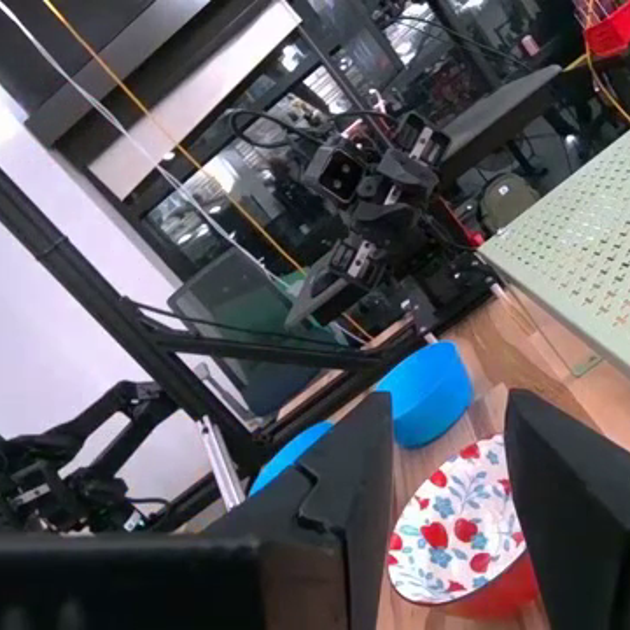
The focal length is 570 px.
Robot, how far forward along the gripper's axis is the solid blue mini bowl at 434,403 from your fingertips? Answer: 37.6 centimetres
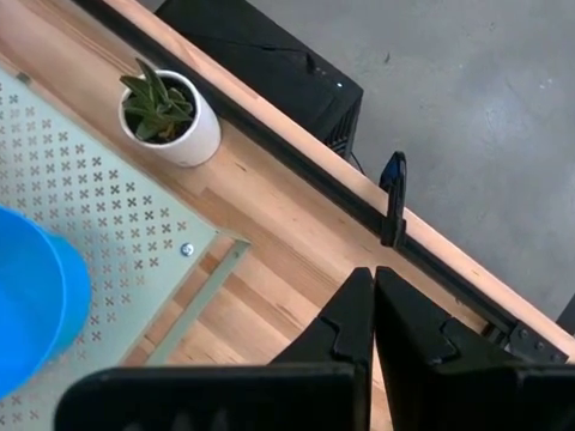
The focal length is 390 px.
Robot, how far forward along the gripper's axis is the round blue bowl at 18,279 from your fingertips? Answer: 14.1 centimetres
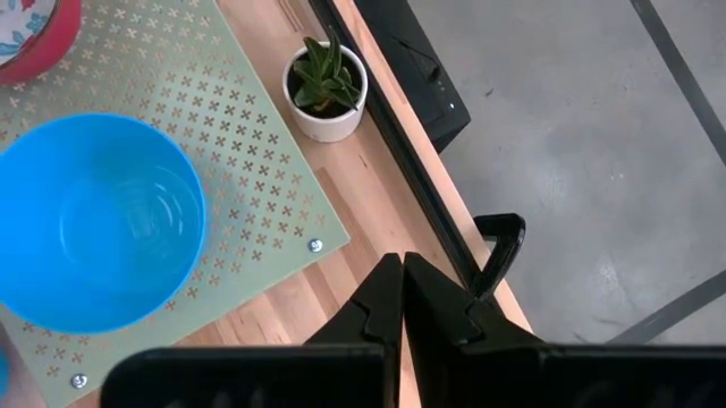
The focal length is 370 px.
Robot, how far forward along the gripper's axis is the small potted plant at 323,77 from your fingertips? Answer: 24.2 centimetres
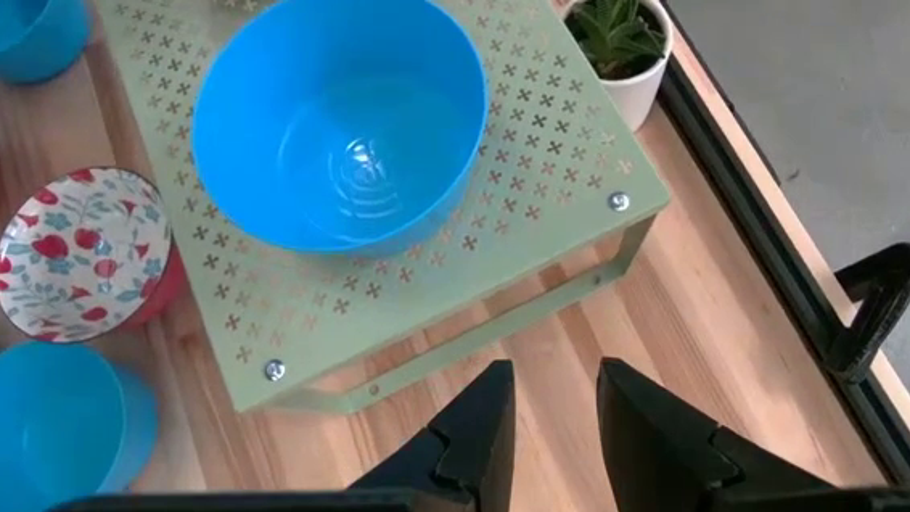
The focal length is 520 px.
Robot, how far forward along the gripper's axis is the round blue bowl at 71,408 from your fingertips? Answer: 21.6 centimetres
